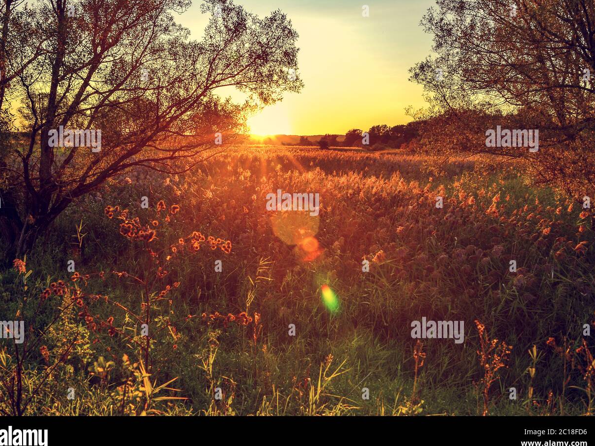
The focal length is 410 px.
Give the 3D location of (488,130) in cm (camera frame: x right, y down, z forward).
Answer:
(388, -188, 841)

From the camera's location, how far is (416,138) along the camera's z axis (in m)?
10.5

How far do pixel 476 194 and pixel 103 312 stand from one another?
375 inches

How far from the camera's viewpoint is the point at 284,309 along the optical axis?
5.61 metres

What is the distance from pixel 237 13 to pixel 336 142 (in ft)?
184

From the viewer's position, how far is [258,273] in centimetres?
673

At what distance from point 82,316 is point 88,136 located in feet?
11.4

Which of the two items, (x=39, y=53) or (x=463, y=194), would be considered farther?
(x=463, y=194)

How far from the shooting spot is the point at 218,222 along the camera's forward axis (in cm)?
815

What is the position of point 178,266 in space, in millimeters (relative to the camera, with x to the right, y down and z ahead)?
(-2029, 736, 6955)

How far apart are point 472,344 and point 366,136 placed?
466 cm

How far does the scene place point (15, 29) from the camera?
6364mm

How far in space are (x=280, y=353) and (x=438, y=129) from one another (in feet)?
22.3

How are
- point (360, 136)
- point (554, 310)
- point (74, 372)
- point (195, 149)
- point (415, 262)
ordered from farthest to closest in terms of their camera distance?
point (360, 136)
point (195, 149)
point (415, 262)
point (554, 310)
point (74, 372)

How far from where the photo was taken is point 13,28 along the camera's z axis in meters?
6.38

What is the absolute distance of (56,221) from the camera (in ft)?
29.1

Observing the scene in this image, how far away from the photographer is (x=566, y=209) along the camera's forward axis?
8.96 m

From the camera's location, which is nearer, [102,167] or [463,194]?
[102,167]

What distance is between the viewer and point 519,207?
31.3ft

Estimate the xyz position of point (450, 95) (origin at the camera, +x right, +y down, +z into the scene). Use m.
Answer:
(3.42, -2.84, 9.23)

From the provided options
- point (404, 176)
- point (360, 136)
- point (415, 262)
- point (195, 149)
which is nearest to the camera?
point (415, 262)

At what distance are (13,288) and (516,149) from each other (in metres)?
9.50

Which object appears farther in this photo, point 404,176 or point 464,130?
point 404,176
